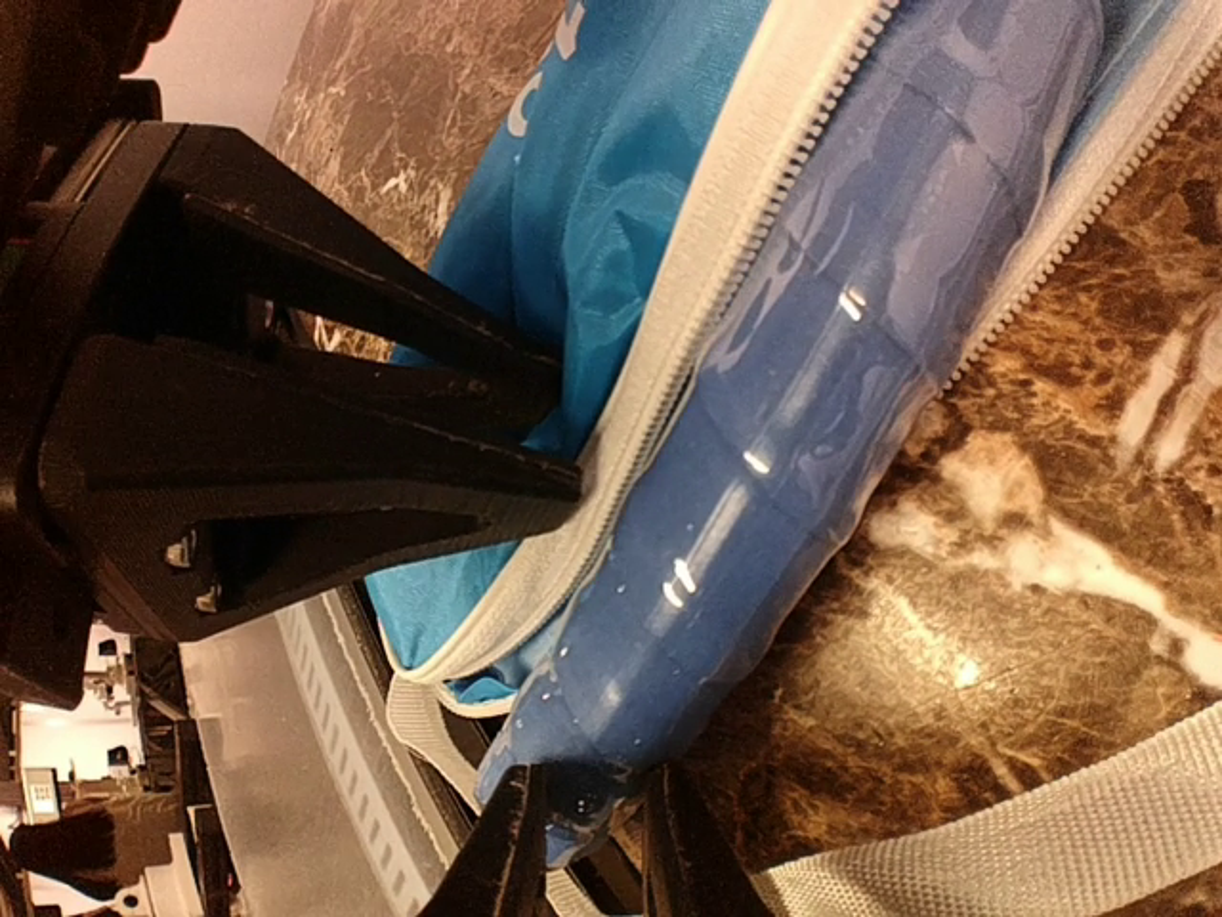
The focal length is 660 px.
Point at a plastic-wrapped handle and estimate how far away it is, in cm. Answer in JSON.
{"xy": [850, 319], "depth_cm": 6.3}
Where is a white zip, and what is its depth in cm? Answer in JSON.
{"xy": [804, 58], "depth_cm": 5.9}
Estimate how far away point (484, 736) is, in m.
0.15
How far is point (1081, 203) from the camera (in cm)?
5.8
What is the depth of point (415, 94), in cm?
21.8
